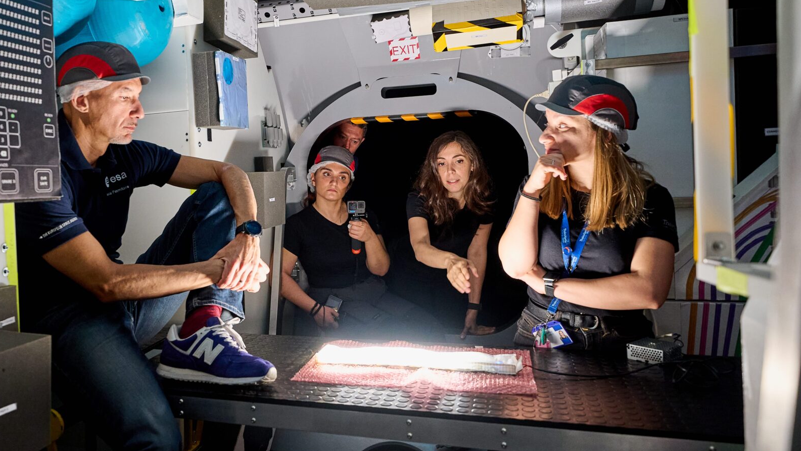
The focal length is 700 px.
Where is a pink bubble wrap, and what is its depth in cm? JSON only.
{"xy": [419, 376], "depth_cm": 188.5}
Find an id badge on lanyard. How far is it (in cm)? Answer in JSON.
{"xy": [569, 262], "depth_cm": 216.5}
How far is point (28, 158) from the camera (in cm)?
148.2
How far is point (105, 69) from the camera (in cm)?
203.0
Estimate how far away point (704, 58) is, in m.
0.978
